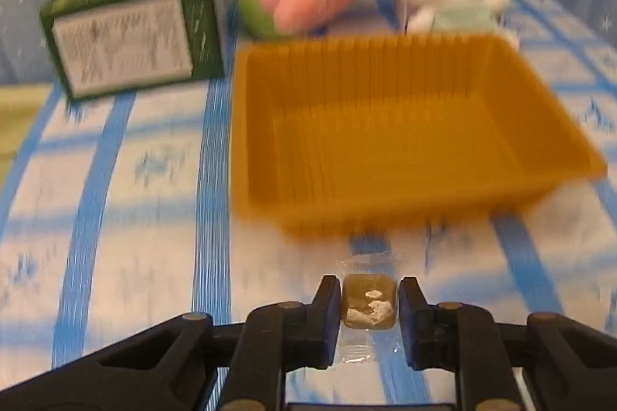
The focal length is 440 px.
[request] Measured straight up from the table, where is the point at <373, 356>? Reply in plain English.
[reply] Its height is 0.000 m.
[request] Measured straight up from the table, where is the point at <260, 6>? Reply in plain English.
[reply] Its height is 0.054 m.
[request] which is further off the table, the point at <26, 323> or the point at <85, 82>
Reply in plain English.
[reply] The point at <85, 82> is higher.
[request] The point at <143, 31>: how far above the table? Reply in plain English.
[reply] It's 0.075 m up.
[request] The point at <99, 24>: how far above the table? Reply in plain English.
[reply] It's 0.094 m up.
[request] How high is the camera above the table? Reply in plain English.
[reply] It's 0.273 m up.
